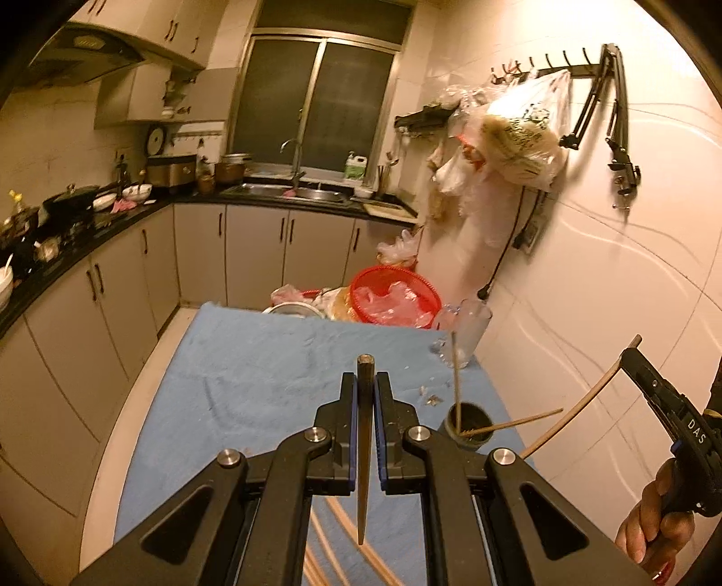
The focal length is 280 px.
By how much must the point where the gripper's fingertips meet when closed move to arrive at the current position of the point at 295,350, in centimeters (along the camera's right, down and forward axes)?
(-13.5, 5.0, 42.9)

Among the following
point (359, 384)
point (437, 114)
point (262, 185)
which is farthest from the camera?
point (262, 185)

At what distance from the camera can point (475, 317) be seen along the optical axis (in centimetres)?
55.6

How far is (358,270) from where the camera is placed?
163.5cm

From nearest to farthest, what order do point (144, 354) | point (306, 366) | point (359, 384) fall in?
1. point (359, 384)
2. point (306, 366)
3. point (144, 354)

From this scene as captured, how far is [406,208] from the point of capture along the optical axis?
1.63 metres

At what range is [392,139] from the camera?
1.67 m

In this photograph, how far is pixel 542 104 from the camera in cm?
40.2

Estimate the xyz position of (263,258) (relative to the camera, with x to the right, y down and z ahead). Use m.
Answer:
(-0.566, -0.297, 1.530)

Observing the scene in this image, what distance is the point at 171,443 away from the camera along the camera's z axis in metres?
0.31

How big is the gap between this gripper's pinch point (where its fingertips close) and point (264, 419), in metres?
0.35

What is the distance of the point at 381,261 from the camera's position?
139.5 centimetres

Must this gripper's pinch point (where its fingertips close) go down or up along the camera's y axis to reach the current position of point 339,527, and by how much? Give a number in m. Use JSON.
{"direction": "down", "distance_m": 0.254}

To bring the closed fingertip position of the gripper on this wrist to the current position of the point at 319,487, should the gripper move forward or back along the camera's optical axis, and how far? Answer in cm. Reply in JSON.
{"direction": "back", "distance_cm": 6.4}

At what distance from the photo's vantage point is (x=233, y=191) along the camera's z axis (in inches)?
55.85

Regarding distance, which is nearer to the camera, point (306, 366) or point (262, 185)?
point (306, 366)

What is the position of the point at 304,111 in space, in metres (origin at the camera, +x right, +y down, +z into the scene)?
(-0.398, -1.409, 1.574)

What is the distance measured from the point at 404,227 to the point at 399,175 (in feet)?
1.79

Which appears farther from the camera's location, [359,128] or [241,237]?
[359,128]

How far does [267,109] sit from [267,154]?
0.36m

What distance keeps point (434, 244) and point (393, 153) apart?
2.944 ft

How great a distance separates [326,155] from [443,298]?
1422mm

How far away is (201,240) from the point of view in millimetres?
1407

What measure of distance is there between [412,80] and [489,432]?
83.56 inches

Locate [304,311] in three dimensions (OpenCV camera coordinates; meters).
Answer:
(-0.209, 0.009, 1.012)

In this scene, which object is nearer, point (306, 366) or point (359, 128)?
point (306, 366)

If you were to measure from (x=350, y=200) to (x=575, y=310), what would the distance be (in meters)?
1.42
